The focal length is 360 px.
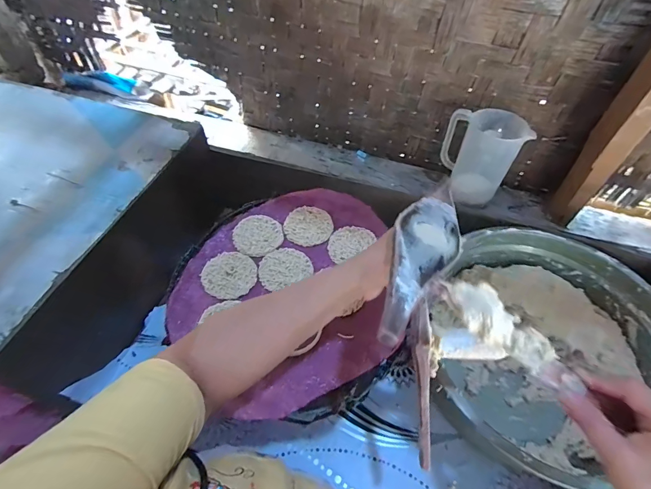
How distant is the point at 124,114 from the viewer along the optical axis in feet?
2.397

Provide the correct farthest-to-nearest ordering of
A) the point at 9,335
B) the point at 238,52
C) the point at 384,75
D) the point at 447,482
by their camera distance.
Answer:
the point at 238,52 → the point at 384,75 → the point at 447,482 → the point at 9,335

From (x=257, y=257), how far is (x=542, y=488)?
0.579 metres

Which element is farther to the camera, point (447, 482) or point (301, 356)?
point (447, 482)

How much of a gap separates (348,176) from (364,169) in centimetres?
4.9

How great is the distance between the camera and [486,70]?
0.672 m

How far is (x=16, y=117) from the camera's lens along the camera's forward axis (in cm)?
74.0

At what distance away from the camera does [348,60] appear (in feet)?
2.438

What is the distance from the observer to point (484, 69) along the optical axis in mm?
671

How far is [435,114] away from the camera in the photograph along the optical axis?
0.785 metres

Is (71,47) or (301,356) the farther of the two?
(71,47)

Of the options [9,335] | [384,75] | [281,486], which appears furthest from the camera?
[384,75]

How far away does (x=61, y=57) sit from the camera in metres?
1.061

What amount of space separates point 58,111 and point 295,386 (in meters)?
0.743

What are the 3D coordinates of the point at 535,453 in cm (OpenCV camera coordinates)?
(34.0, 33.8, 58.2)

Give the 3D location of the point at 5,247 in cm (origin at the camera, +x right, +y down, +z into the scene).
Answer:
(-47.8, 0.4, 53.8)

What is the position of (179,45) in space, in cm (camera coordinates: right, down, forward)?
(-35.7, -48.7, 88.0)

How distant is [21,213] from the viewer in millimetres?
574

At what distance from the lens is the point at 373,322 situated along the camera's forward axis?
0.499 meters

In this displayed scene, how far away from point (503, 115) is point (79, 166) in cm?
81.5

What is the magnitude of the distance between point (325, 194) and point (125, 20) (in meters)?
1.074

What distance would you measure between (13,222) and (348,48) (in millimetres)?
664
